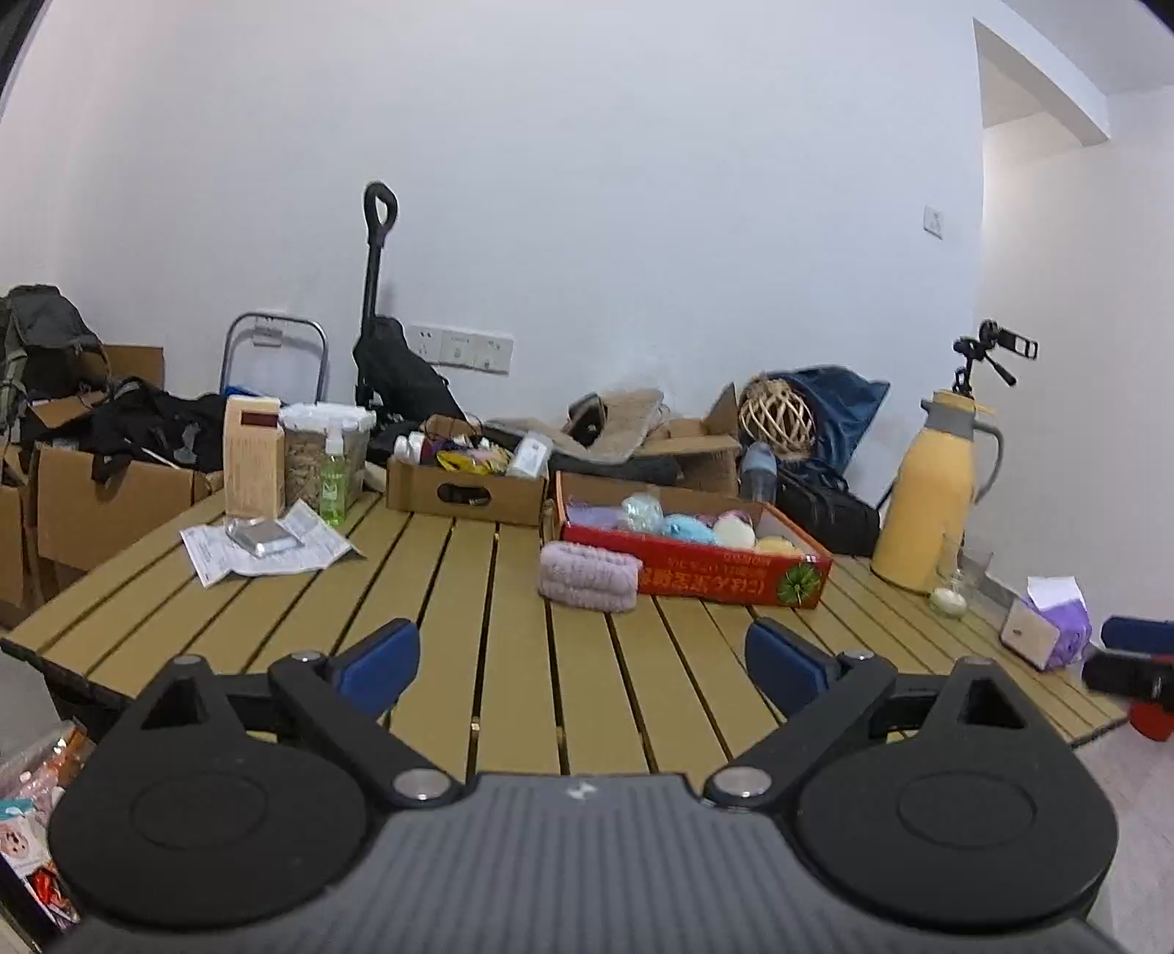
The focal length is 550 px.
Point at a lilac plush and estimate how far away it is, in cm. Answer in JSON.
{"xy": [588, 577], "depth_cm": 52.4}
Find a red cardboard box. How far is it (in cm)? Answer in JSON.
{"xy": [679, 568], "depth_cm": 58.4}
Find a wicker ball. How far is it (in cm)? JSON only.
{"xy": [776, 415], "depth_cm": 122.1}
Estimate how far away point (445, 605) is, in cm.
50.1
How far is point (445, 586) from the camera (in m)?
0.536
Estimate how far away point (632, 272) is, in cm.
125.3
